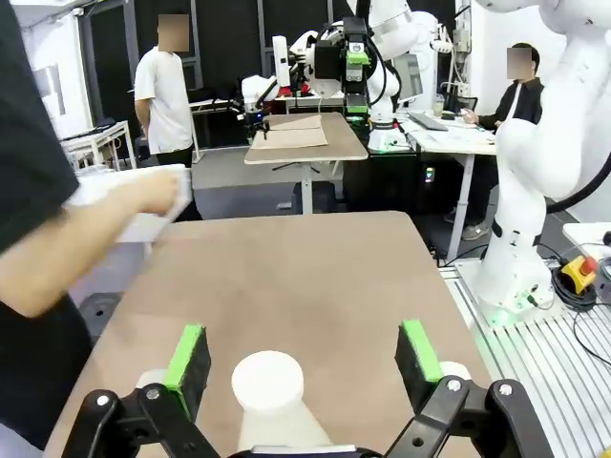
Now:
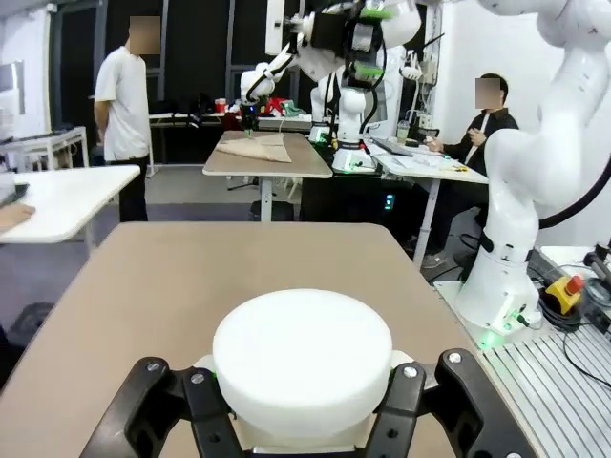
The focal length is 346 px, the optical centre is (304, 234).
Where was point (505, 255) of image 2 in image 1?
[513, 240]
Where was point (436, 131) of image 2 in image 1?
[475, 99]
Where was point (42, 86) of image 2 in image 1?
[79, 85]
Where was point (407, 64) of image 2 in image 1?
[437, 37]
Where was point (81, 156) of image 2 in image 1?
[126, 147]
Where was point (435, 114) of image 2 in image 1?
[472, 81]
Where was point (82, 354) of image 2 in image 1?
[144, 341]
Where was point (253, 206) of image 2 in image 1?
[296, 187]
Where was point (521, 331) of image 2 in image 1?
[532, 310]
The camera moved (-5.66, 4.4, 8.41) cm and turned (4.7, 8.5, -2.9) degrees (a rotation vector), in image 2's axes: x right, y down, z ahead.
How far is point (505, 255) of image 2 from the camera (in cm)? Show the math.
Same point in image 1: (513, 240)
Lens distortion: too large to triangulate
Depth ≈ 57.2 cm
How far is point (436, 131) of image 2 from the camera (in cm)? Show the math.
Same point in image 1: (475, 99)
Lens distortion: too large to triangulate
Depth ≈ 379.7 cm
